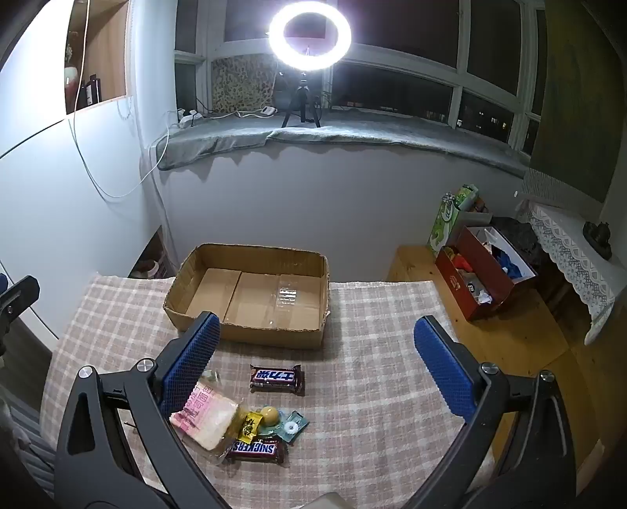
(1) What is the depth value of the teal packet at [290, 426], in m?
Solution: 0.249 m
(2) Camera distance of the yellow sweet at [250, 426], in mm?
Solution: 233 mm
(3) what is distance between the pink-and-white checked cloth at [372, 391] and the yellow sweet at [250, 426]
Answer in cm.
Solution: 17.9 cm
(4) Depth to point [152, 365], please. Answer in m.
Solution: 0.064 m
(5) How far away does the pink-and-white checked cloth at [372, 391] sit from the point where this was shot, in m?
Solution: 0.300 m
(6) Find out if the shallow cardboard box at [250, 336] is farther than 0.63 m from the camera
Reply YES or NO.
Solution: NO
